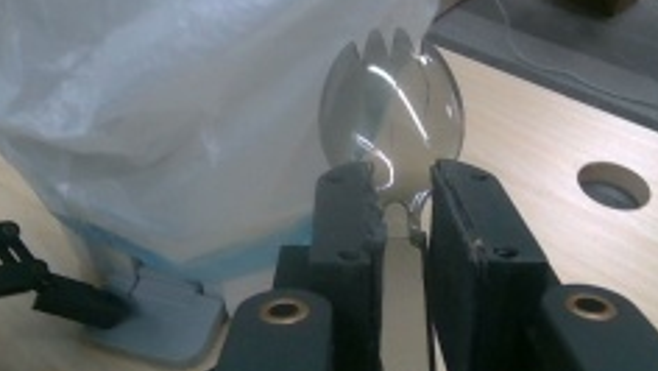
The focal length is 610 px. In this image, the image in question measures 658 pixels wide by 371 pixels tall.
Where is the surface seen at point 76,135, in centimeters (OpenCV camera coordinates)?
(-8.2, -1.6, 19.8)

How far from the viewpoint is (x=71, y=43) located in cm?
19.2

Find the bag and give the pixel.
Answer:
[143,12]

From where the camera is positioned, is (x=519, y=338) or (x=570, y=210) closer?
(x=519, y=338)

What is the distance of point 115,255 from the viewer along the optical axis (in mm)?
327

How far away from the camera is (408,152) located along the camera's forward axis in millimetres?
114

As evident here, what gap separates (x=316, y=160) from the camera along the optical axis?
0.229 metres

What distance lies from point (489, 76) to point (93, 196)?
1.191 ft

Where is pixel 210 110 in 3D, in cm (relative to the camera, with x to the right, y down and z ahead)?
(-4.0, -2.6, 20.6)

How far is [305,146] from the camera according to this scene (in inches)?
8.74

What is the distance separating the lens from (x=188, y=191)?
9.20 inches

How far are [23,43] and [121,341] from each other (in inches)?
6.92

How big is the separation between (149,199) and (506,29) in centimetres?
173.9

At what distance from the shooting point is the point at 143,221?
25.1 cm

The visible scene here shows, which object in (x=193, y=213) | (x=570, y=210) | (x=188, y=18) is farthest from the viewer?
(x=570, y=210)

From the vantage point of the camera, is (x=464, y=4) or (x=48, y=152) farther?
(x=464, y=4)

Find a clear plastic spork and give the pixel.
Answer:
(394,118)

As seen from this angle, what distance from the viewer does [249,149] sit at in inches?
8.63

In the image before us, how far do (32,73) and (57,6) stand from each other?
23mm
